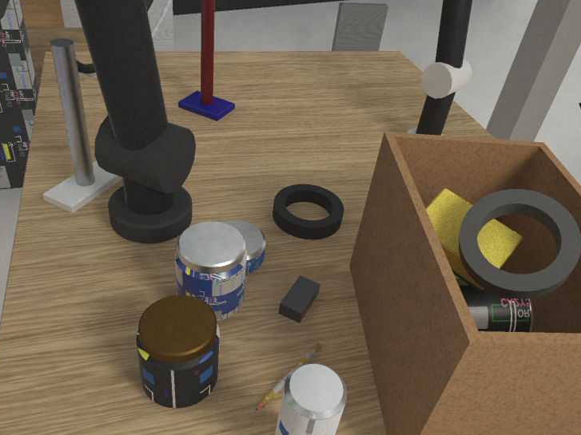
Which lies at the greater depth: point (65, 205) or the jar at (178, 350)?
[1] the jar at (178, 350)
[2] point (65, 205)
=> 2
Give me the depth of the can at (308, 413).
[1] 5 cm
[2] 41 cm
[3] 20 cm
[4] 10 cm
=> 2
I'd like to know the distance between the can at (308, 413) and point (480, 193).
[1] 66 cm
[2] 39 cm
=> 2
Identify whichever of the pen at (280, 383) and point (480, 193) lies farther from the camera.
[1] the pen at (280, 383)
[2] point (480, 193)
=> 2
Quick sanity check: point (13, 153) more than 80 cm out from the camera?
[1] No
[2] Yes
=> 2
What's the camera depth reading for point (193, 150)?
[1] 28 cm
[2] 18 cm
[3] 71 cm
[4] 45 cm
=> 3
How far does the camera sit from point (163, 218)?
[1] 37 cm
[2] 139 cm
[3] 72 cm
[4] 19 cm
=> 3
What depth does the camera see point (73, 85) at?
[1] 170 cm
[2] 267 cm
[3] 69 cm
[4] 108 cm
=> 3
